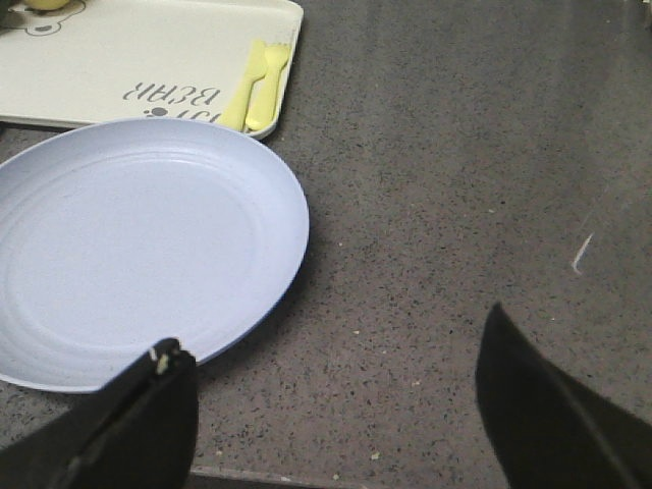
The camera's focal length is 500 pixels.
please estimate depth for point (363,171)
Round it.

41cm

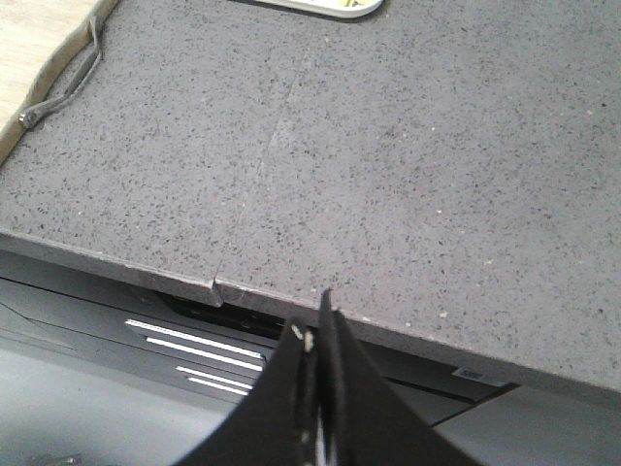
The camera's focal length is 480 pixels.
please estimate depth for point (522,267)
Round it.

30cm

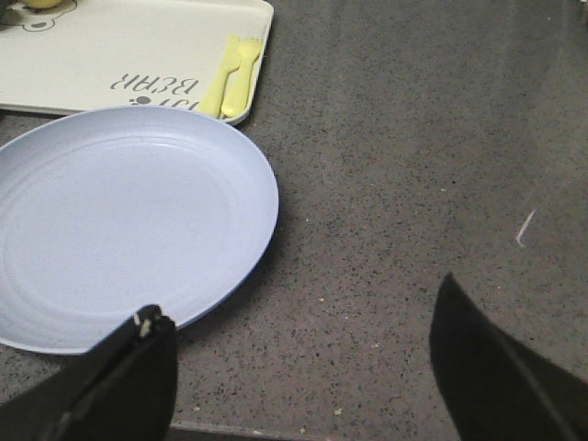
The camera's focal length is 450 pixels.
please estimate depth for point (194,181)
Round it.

38cm

